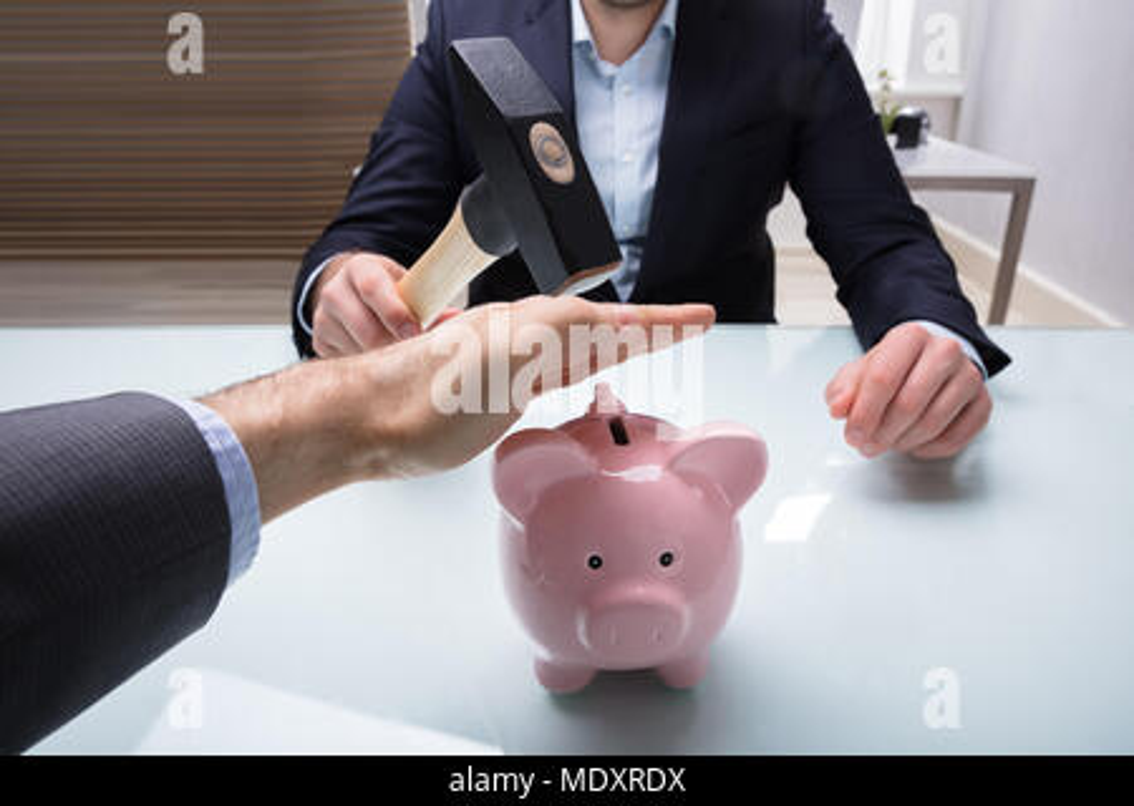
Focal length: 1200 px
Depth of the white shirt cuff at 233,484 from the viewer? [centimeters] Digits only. 55.5
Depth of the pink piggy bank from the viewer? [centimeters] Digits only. 55.6
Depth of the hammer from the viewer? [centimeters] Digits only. 68.7
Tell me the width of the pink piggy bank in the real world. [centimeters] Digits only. 13.1
